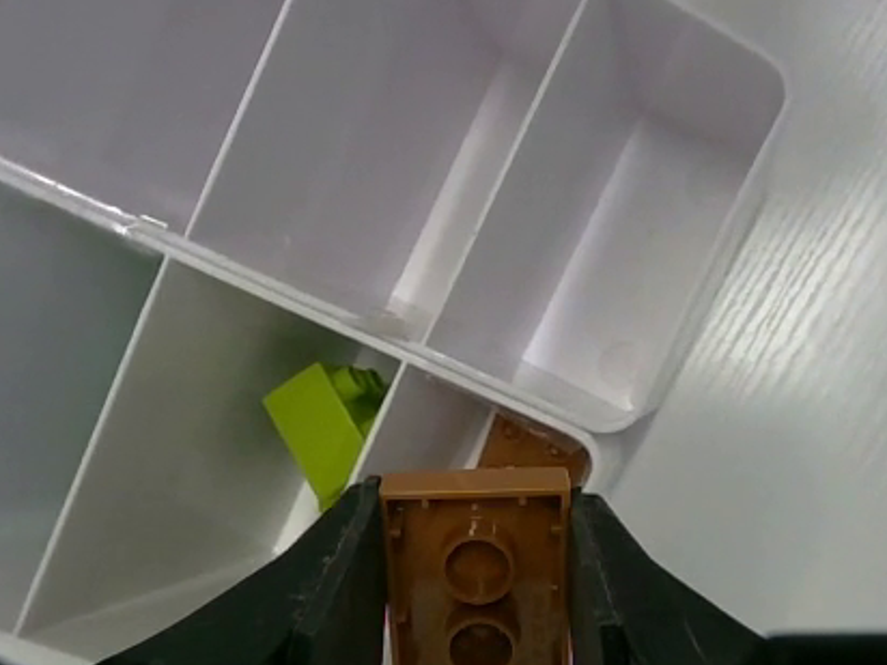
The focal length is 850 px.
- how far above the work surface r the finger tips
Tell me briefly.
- I'd estimate 0.124 meters.
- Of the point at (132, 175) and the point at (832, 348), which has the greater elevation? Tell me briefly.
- The point at (132, 175) is higher.
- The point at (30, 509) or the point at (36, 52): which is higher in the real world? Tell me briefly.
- The point at (36, 52) is higher.
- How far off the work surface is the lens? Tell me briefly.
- It's 0.268 meters up.
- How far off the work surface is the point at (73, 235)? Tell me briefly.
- Its height is 0.092 meters.
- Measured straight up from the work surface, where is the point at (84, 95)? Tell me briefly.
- It's 0.106 meters up.
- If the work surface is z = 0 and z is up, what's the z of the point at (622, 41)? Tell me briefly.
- It's 0.062 meters up.
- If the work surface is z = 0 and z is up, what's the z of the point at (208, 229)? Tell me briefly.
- It's 0.107 meters up.
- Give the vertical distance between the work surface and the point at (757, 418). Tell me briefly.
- Its height is 0.000 meters.
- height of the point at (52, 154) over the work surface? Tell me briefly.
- Its height is 0.112 meters.
